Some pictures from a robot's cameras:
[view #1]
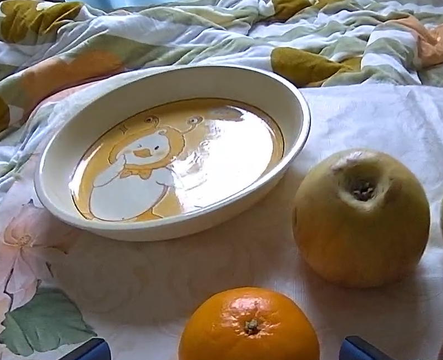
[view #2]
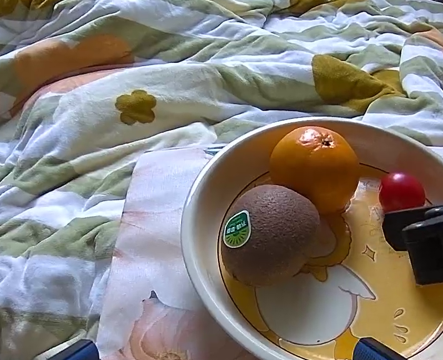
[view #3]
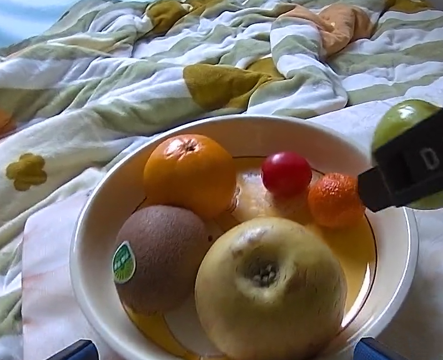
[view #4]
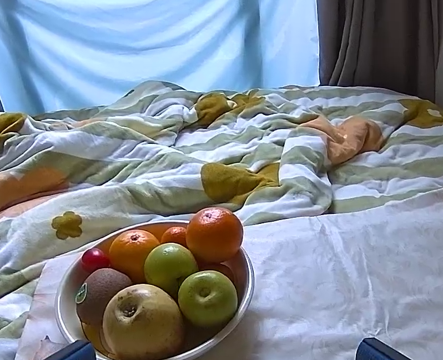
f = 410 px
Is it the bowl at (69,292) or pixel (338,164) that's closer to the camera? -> The bowl at (69,292).
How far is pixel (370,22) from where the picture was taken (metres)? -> Approximately 1.367 m.
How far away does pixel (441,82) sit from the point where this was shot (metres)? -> Approximately 1.342 m.
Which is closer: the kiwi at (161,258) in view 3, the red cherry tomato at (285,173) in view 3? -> The kiwi.
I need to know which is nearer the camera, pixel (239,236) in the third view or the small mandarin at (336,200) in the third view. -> Pixel (239,236) in the third view.
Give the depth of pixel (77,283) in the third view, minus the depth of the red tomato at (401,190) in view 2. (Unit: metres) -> -0.046 m.
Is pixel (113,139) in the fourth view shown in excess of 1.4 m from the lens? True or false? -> False.
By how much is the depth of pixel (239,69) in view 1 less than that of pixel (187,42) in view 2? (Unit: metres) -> 0.451 m.
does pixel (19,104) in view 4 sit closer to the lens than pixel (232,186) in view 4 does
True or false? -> False.
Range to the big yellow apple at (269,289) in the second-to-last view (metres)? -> Approximately 0.159 m.
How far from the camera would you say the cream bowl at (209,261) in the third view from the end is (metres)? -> Approximately 0.224 m.
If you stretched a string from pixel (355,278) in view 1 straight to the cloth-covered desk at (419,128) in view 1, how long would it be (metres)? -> Approximately 0.167 m.
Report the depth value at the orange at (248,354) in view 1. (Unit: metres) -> Approximately 0.137 m.
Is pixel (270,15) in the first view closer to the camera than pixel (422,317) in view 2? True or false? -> False.
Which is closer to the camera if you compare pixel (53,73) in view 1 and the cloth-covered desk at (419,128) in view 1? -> The cloth-covered desk at (419,128) in view 1.
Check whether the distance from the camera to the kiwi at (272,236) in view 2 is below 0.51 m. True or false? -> True.
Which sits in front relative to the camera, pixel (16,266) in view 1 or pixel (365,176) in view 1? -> Pixel (365,176) in view 1.
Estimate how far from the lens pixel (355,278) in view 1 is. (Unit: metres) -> Approximately 0.183 m.
